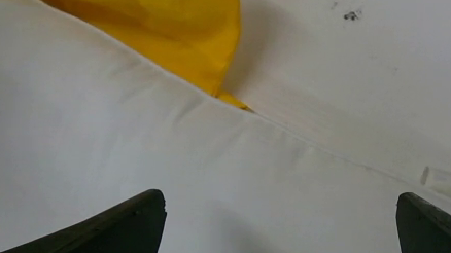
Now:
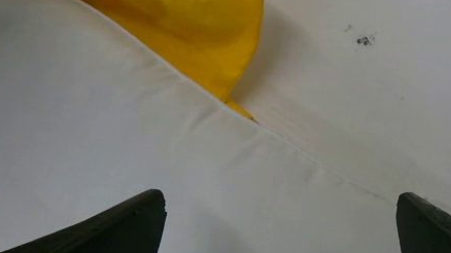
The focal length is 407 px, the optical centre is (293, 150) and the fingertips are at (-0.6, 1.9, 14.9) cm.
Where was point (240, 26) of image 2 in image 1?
[220, 16]
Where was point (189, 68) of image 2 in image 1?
[175, 64]
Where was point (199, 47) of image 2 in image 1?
[186, 44]
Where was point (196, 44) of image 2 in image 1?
[182, 41]
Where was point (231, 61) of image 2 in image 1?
[217, 52]
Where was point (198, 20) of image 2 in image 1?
[178, 16]
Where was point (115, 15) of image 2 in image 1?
[99, 23]
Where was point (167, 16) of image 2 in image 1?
[149, 17]
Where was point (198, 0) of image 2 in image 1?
out of view
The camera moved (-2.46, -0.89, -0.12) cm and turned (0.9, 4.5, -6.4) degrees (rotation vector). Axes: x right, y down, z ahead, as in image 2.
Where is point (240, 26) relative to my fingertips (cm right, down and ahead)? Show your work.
Match in image 1: (220, 16)
Lens distortion: small
With the camera's turn undone = (220, 16) rotated by (-0.9, -4.5, 6.4) degrees = (202, 12)
Disparity in x = 202 - 240 = -38 px
Pixels from centre = 202 - 293 = -91 px
Depth = (focal length × move right - pixels from centre × move ahead) / disparity = (407 × (-2.46) - (-91) × (-0.12)) / (-38) = (-1001.22 - 10.92) / (-38) = -1012.14 / (-38) = 26.6 cm
Right of the camera = (x - centre x) × depth / focal length = (240 - 293) × 26.6 / 407 = -3.5 cm
Down from the camera = (y - centre y) × depth / focal length = (26 - 150) × 26.6 / 407 = -8.1 cm
Offset = (right, down, depth) - fingertips = (-3.5, -8.1, 26.6) - (-0.6, 1.9, 14.9) = (-2.9, -10.0, 11.7) cm
Between the fingers? no
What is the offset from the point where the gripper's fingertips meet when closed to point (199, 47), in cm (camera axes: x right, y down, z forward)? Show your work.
Match in image 1: (186, 44)
Lens distortion: small
With the camera's turn undone = (186, 44) rotated by (-0.9, -4.5, 6.4) degrees = (164, 35)
Disparity in x = 164 - 199 = -35 px
Pixels from centre = 164 - 293 = -129 px
Depth = (focal length × move right - pixels from centre × move ahead) / disparity = (407 × (-2.46) - (-129) × (-0.12)) / (-35) = (-1001.22 - 15.48) / (-35) = -1016.7 / (-35) = 29.0 cm
Right of the camera = (x - centre x) × depth / focal length = (199 - 293) × 29.0 / 407 = -6.7 cm
Down from the camera = (y - centre y) × depth / focal length = (47 - 150) × 29.0 / 407 = -7.3 cm
Offset = (right, down, depth) - fingertips = (-6.7, -7.3, 29.0) - (-0.6, 1.9, 14.9) = (-6.1, -9.2, 14.1) cm
Between the fingers? no
